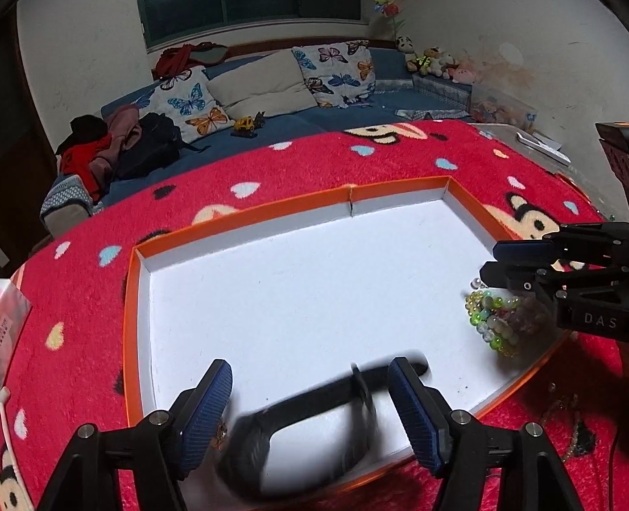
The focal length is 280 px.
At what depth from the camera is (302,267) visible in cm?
20.5

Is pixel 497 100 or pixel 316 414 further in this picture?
pixel 497 100

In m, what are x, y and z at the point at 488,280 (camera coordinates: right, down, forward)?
(0.121, 0.014, 0.163)

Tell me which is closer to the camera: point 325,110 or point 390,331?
point 390,331

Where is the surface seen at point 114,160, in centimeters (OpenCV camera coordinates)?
(-90.2, -47.1, 96.3)

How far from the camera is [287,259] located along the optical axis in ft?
0.689

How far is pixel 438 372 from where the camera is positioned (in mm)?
148

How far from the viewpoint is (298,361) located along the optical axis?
6.13 inches

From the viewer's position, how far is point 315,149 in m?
0.344

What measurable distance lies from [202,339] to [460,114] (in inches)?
78.23

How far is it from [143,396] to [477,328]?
0.740 feet

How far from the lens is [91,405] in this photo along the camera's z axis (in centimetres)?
12.8

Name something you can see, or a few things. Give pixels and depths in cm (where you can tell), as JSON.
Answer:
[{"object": "black watch", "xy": [308, 430], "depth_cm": 12.7}, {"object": "red monkey-print cloth", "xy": [353, 158], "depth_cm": 32.7}, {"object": "beaded bracelet", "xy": [494, 321]}, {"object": "orange-rimmed tray", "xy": [237, 216], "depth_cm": 20.6}]

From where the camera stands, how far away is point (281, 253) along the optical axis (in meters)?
0.214

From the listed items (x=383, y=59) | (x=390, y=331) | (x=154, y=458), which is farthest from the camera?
(x=383, y=59)

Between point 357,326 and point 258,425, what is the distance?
0.284 feet

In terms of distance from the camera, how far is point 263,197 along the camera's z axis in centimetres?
27.3

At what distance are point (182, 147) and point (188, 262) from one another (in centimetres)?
115.1
